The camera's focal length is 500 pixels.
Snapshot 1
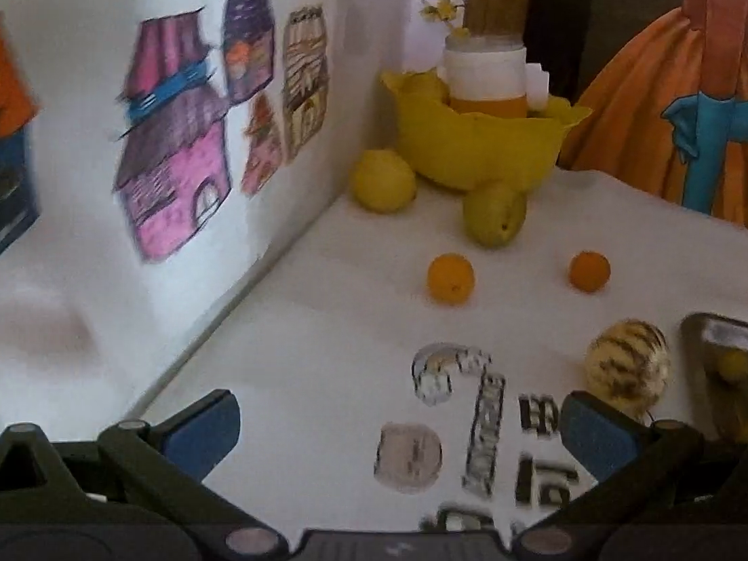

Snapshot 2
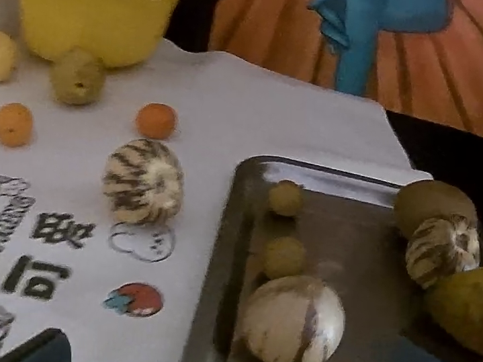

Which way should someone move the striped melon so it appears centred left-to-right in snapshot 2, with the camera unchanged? right
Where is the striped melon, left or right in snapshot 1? right
